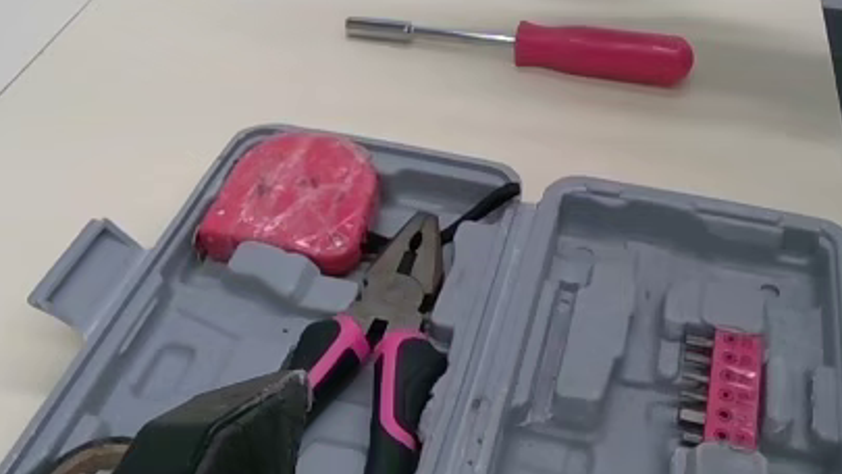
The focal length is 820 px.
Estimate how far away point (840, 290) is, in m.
0.287
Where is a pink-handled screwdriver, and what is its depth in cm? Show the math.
Pixel: (610, 55)
Opposite edges: (345, 28), (692, 63)
Apparent size = √((692 - 345)² + (63 - 28)²) = 349 px
Physical size ≈ 17.5 cm
Depth = focal length × physical size / apparent size = 820 × 17.5 / 349 = 41.1 cm
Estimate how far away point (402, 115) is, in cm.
37.7
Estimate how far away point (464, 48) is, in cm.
41.5
